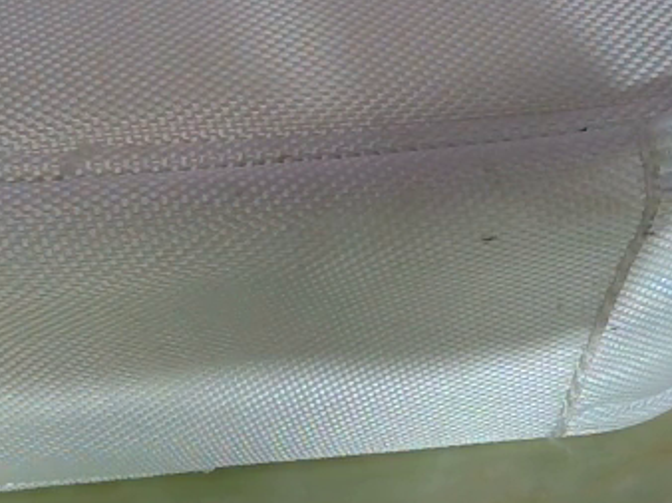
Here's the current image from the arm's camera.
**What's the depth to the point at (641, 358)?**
152 mm.

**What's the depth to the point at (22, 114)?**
116 mm.

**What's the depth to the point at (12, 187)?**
112 mm.

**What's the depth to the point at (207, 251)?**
116 mm.

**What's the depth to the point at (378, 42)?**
123 mm.

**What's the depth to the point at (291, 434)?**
161 mm.

